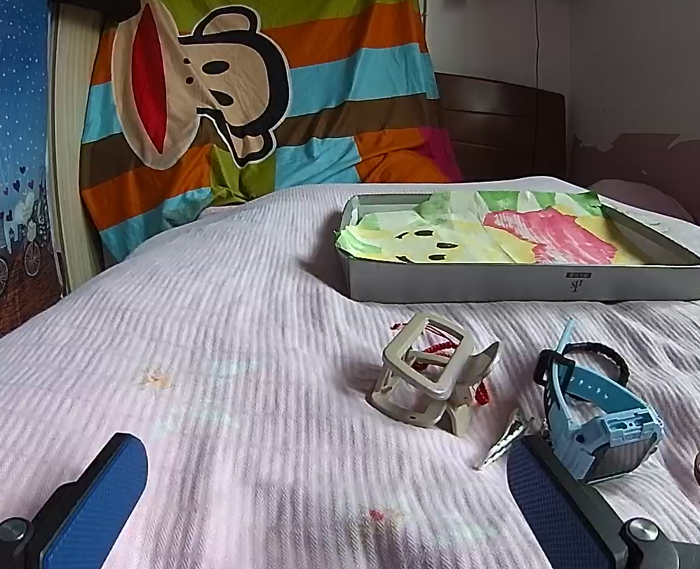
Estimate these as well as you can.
Report the depth value at the point at (405, 169). [meters] No need to be exact. Use a full sentence. -> The point at (405, 169) lies at roughly 1.4m from the camera.
Report the depth value at the point at (468, 179). [meters] No need to be exact. Use a full sentence. -> The point at (468, 179) lies at roughly 1.7m from the camera.
Report the depth value at the point at (81, 163). [meters] No need to be exact. Use a full sentence. -> The point at (81, 163) lies at roughly 1.2m from the camera.
